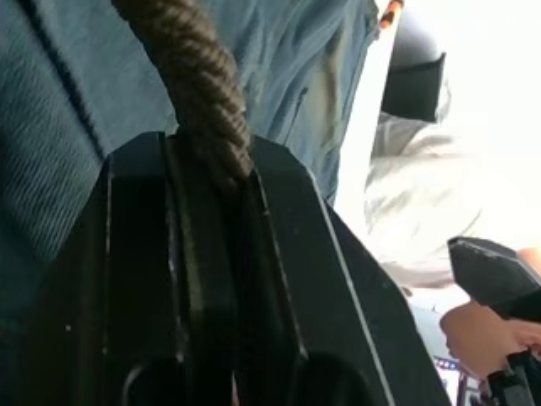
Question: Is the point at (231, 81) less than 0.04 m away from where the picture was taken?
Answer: nope

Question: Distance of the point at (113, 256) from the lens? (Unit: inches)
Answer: Around 2.5 in.

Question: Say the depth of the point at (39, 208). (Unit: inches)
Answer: 4.8 in.

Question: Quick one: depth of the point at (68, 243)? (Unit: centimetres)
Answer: About 6.5 cm.

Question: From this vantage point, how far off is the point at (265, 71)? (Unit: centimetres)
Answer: Depth: 31.6 cm.

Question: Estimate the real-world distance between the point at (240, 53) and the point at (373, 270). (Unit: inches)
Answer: Best guess: 8.3 in.

